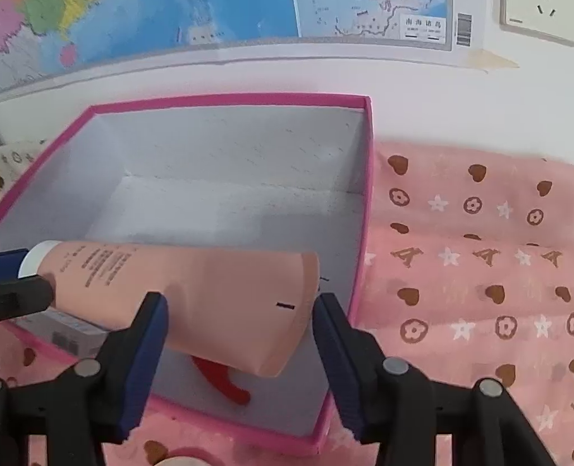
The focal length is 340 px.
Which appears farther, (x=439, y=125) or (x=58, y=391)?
(x=439, y=125)

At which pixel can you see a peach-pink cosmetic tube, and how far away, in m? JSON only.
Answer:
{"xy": [196, 289], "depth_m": 0.125}

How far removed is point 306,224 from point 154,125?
178 mm

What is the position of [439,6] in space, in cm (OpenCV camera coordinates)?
(12.8, -17.3, 20.9)

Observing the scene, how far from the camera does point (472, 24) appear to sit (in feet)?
0.691

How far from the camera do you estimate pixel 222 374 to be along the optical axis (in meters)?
0.222

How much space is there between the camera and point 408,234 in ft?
0.992

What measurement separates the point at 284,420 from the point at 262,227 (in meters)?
0.170

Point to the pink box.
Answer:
(364,200)

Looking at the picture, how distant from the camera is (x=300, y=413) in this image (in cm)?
20.4

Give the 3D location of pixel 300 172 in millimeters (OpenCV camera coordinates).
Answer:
(13, -57, 322)

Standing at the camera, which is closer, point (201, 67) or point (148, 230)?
point (201, 67)

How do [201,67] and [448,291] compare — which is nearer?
[448,291]

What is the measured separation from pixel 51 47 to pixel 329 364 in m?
0.438

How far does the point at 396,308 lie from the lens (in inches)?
9.83

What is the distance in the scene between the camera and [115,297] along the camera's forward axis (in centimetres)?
13.2

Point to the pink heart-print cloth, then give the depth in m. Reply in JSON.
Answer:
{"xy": [492, 300], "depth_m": 0.239}

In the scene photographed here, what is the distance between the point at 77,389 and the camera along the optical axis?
6.2 centimetres

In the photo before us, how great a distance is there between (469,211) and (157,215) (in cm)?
31.5

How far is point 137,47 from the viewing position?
289mm
